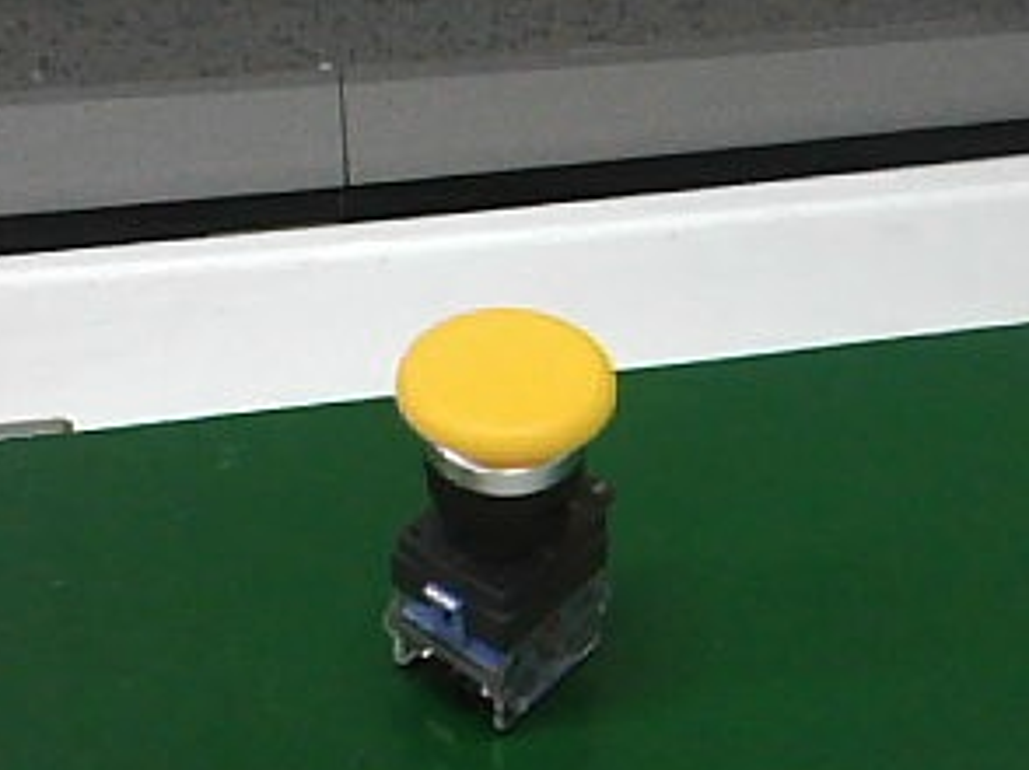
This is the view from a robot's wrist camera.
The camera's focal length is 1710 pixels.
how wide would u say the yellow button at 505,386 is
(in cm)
Roughly 3.6 cm
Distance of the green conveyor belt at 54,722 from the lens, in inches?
Roughly 13.2 in
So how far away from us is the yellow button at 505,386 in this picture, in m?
Roughly 0.285 m
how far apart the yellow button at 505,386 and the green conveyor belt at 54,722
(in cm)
Roughly 11.7 cm
